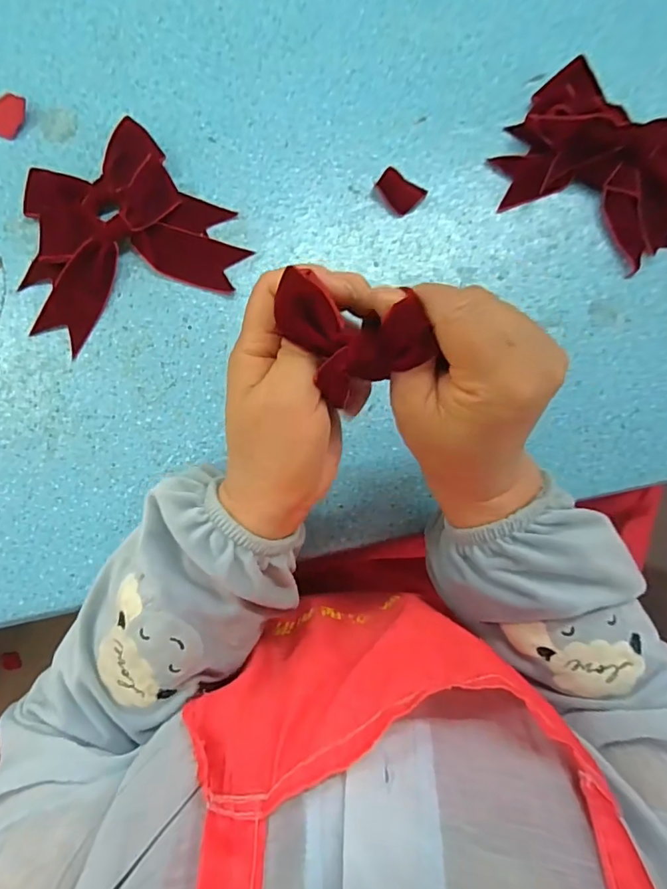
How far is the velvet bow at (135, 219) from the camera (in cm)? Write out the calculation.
Endpoints: (19, 290), (223, 208)
Real size ≈ 16.3 cm
Size in the image = √((223 − 19)² + (290 − 208)²) = 220 px
Focal length ≈ 500 px
Distance = focal length × real size ÷ size in the image = 500 × 16.3 ÷ 220 = 37.0 cm
